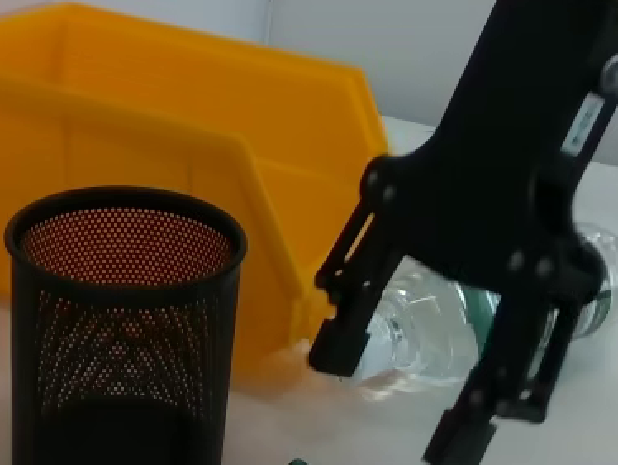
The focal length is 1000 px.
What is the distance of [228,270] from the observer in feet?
1.098

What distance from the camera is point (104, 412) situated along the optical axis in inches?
13.40

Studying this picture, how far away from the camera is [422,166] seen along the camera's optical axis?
30.6 centimetres

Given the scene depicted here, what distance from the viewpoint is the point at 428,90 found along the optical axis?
2.832 feet

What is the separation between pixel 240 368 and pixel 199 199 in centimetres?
11.9

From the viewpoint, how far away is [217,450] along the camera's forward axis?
0.380 meters

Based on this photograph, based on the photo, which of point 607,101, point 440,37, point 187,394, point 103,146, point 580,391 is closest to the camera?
point 607,101

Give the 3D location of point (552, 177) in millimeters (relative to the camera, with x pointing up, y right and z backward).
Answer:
(16, 70, -291)

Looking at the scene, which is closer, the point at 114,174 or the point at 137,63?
the point at 114,174

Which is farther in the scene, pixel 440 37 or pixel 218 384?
pixel 440 37

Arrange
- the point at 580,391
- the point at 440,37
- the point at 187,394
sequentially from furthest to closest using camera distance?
1. the point at 440,37
2. the point at 580,391
3. the point at 187,394

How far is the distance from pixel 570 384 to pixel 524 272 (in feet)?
0.725

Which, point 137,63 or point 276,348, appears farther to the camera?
point 137,63

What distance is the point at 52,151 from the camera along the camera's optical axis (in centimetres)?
44.3

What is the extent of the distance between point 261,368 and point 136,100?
0.597ft

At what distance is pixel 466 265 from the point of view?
0.984 ft

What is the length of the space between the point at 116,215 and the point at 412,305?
0.470ft

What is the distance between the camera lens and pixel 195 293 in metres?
0.326

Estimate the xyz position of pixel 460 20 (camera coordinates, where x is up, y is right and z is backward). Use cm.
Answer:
(17.4, 12.4, -83.2)

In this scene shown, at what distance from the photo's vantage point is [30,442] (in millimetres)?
353

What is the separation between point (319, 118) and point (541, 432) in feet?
0.633

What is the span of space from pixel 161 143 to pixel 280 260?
69mm

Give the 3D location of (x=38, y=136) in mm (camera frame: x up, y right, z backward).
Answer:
(42, -118, -442)
